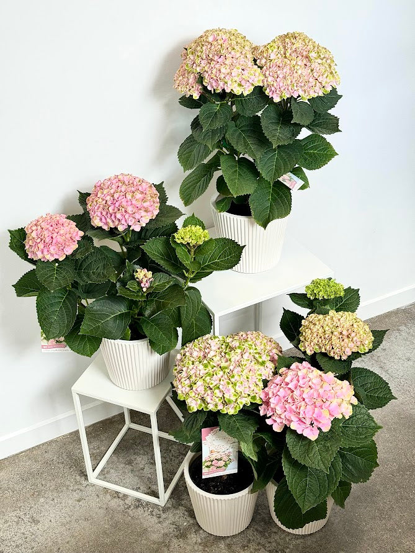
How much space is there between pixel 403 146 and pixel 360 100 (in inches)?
13.2

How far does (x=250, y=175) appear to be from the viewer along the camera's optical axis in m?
1.65

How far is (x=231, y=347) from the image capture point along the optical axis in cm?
158

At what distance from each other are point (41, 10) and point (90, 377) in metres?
1.04

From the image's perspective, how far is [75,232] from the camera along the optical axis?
152 cm

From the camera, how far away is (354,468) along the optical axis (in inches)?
60.9

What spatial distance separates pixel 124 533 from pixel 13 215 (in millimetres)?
1019

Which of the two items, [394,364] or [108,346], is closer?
[108,346]

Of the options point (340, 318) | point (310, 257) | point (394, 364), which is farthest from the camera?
point (394, 364)

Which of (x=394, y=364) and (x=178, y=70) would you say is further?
(x=394, y=364)

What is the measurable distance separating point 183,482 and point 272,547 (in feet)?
1.19

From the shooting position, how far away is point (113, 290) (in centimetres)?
165

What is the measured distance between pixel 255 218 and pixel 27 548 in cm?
120

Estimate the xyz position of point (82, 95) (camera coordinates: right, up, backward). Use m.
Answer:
(-0.35, 0.51, -1.68)

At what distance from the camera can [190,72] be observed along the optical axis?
1582mm

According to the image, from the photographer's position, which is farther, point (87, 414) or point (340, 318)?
point (87, 414)

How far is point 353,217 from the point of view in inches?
95.0

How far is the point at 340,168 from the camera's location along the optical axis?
7.39 ft

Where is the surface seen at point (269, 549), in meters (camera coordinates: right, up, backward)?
(0.18, -0.81, -1.76)

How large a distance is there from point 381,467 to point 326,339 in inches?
28.8

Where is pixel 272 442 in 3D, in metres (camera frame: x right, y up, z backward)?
(0.17, -0.43, -1.54)

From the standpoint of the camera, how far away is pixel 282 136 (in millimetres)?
1576

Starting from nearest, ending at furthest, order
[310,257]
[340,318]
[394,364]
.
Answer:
[340,318], [310,257], [394,364]
